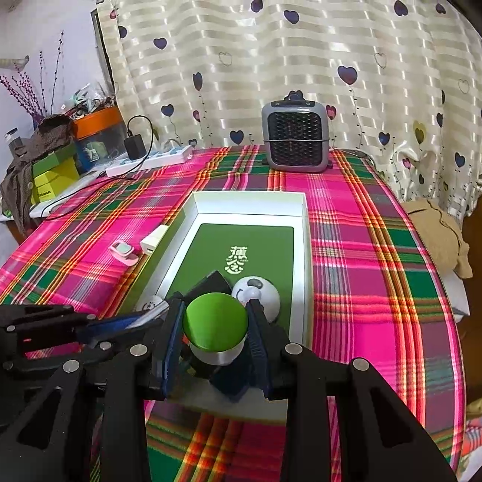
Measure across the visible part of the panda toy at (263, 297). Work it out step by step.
True span ≈ 4.2 cm
Opposite edges: (237, 280), (280, 308)
Apparent span = √((280 - 237)² + (308 - 280)²) = 51 px
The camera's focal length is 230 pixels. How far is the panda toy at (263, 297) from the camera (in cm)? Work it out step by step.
Depth = focal length × true span / apparent span = 230 × 4.2 / 51 = 18.9 cm
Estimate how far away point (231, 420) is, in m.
0.122
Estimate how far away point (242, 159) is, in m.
0.481
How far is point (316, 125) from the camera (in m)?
0.309
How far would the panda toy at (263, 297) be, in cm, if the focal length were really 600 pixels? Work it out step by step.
Depth = focal length × true span / apparent span = 600 × 4.2 / 51 = 49.4 cm
